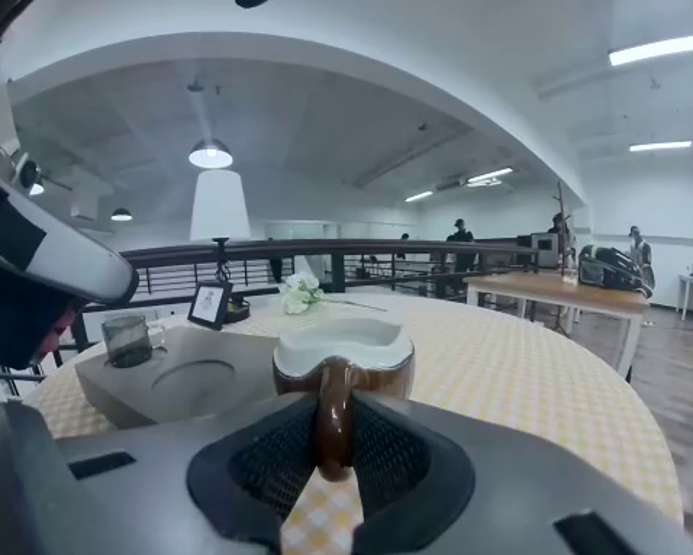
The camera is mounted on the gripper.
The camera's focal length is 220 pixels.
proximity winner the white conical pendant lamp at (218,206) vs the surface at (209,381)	The surface at (209,381).
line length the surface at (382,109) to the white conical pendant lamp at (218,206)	3456 mm.
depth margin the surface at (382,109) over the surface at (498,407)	2663 mm.
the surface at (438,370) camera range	268 mm.
